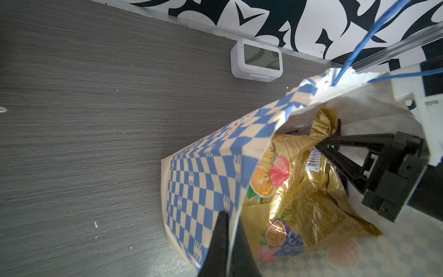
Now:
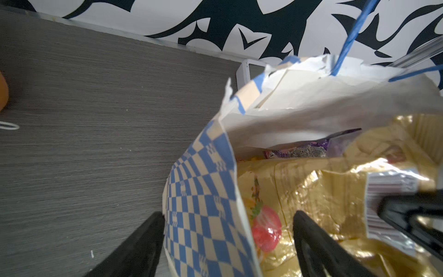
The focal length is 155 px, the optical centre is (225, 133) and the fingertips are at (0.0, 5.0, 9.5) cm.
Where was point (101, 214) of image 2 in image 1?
[100, 191]
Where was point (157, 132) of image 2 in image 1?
[150, 114]
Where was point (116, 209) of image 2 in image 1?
[114, 186]
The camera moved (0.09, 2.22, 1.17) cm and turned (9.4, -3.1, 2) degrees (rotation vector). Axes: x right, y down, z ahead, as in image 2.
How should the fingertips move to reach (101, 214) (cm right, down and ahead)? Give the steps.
Same point in image 1: (100, 191)
Lens distortion: small
Corrected for the turn = (100, 191) rotated by (-9.4, 3.1, -2) degrees = (107, 223)
Shift in y = 223 - 214 = 9 px, too small to triangulate
Depth by eye ≈ 23.6 cm
Right of the camera ≈ -19.1 cm
Down from the camera ≈ 11.6 cm
From the fingertips = (right, down, depth) - fingertips = (-19.1, 11.6, 23.6) - (0.0, 5.0, 9.5) = (-19.1, 6.6, 14.1) cm
Would closing now pinch that exact spot? no
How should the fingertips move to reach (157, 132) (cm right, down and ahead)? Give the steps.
Same point in image 1: (150, 114)
Lens distortion: small, but non-square pixels can throw off triangulation
Depth by eye ≈ 30.1 cm
Right of the camera = (x - centre x) × depth / focal length = (157 - 225) × 30.1 / 155 = -13.2 cm
Down from the camera = (y - centre y) × depth / focal length = (132 - 133) × 30.1 / 155 = -0.2 cm
From the fingertips = (right, down, depth) - fingertips = (-13.2, -0.2, 30.1) - (0.0, 5.0, 9.5) = (-13.2, -5.2, 20.6) cm
Would closing now pinch that exact spot? no
